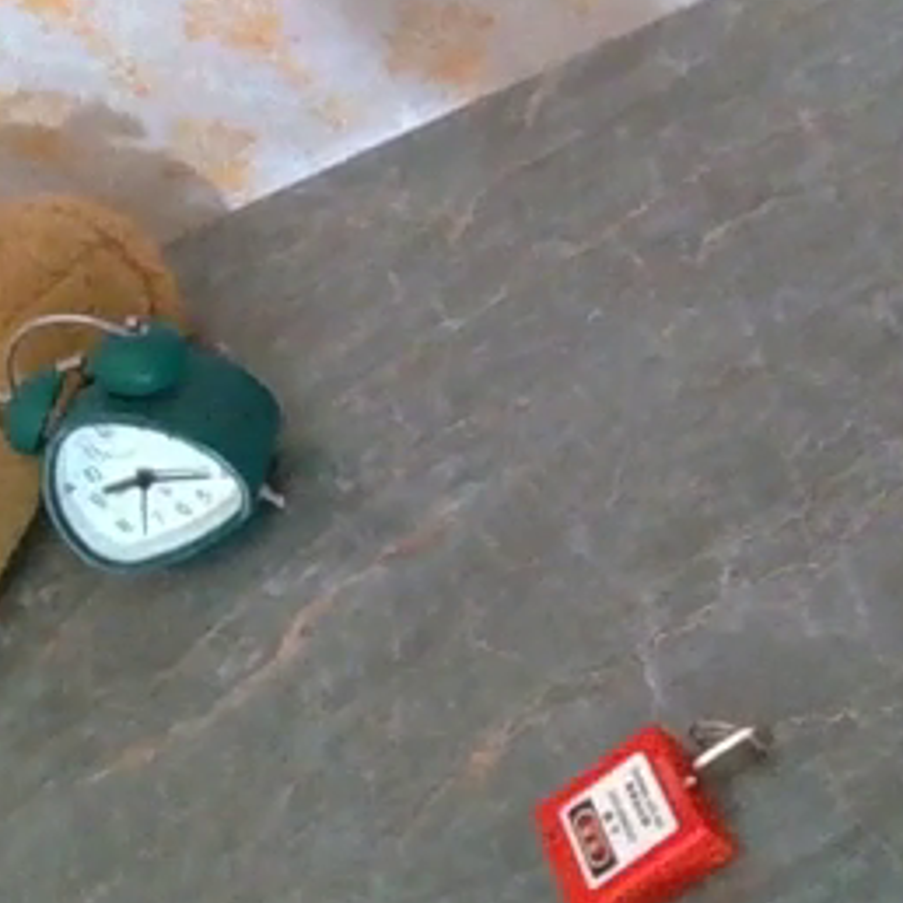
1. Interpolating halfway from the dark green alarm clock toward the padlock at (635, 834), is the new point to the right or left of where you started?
right
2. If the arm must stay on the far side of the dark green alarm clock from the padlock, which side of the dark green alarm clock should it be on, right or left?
left
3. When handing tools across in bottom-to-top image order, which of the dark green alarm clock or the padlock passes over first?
the padlock
